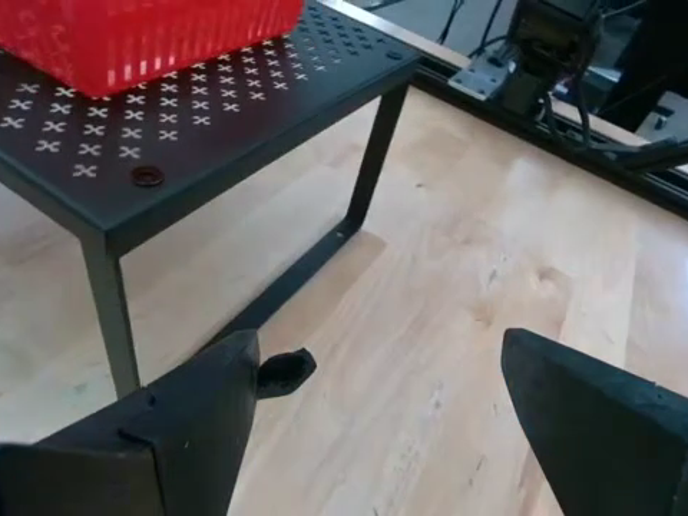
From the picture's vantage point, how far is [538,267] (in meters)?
0.379

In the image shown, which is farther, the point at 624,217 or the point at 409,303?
the point at 624,217

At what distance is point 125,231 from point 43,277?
178 mm

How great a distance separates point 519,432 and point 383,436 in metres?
0.083

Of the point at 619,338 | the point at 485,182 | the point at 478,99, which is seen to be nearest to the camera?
the point at 619,338

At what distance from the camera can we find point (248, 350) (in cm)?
9.4

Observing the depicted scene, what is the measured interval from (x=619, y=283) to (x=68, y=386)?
405 millimetres

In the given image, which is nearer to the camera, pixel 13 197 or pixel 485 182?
pixel 13 197

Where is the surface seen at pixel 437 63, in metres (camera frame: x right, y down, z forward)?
(0.120, -0.249, 0.597)

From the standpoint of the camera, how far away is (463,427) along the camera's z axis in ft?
0.851

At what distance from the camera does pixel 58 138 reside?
140 mm

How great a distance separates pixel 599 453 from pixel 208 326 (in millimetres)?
227

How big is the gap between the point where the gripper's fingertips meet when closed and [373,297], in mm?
204

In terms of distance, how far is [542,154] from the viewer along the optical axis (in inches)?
20.68

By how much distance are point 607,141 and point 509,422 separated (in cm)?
42.5

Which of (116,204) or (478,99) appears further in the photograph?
(478,99)

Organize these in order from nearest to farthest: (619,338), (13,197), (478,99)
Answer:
(13,197)
(619,338)
(478,99)

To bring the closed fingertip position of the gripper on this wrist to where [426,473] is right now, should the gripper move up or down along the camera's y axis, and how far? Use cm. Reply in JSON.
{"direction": "down", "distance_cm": 9.0}

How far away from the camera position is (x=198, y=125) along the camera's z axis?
0.163 meters

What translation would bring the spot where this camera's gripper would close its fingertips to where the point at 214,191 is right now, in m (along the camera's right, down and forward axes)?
(-0.052, -0.042, 0.044)

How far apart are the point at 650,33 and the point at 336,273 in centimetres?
78.0

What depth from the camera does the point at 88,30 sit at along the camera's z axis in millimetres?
136

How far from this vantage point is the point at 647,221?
47.4cm

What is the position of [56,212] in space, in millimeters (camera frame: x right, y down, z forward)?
(-80, -13, 127)

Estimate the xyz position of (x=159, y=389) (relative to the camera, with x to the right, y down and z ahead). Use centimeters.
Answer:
(-2.9, 2.1, 7.3)

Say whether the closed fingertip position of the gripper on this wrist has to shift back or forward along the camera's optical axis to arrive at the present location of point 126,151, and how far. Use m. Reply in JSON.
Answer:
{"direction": "forward", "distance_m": 0.034}

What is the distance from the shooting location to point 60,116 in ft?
0.483
